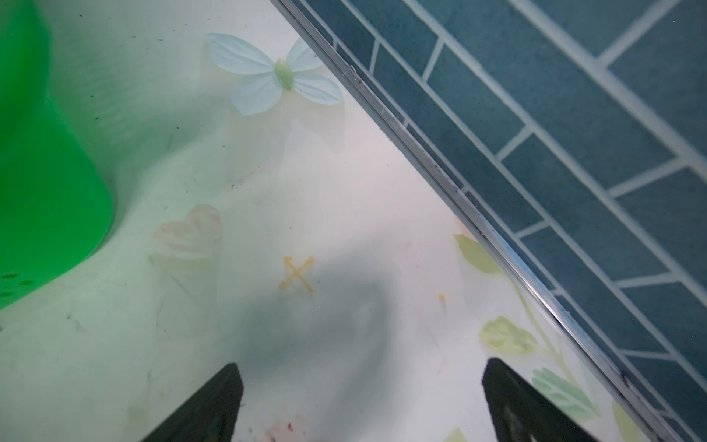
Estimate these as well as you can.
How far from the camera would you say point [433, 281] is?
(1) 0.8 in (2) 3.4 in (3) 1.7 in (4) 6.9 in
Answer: 4
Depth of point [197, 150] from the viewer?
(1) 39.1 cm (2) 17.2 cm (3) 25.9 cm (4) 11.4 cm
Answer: 2
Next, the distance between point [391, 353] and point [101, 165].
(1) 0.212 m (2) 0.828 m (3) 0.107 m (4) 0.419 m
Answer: 1
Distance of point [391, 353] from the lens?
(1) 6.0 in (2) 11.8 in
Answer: 1
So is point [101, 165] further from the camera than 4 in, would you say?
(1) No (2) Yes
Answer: 2
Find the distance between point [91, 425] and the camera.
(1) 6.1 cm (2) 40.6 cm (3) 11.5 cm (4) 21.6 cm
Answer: 3
